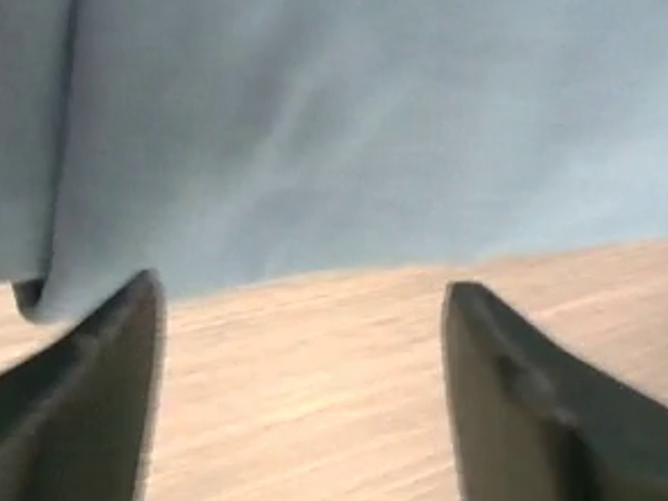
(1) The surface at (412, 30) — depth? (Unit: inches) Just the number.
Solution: 6
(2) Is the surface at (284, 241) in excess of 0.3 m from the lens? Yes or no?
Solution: No
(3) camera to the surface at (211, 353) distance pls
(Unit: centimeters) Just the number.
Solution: 22
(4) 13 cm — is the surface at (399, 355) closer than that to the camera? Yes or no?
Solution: No
